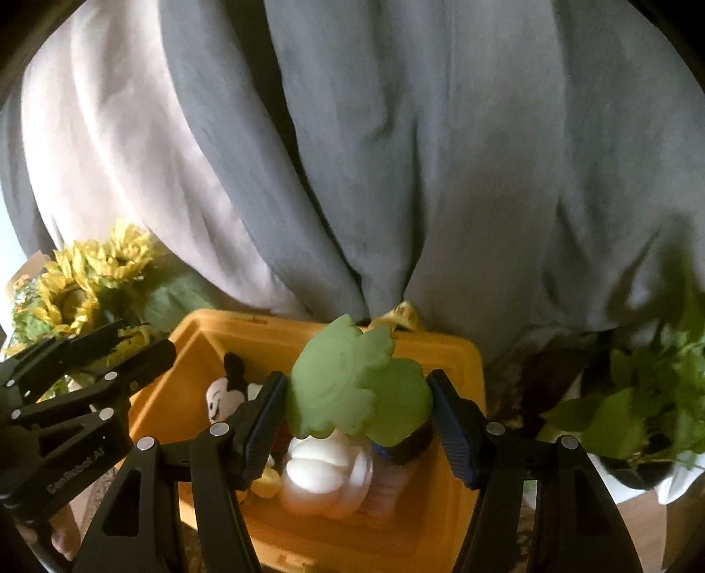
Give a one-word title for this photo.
Gripping

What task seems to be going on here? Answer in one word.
Sorting

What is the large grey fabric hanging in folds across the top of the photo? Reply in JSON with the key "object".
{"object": "curtain"}

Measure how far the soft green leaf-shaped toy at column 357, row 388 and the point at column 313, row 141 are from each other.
They're about 15.9 centimetres apart.

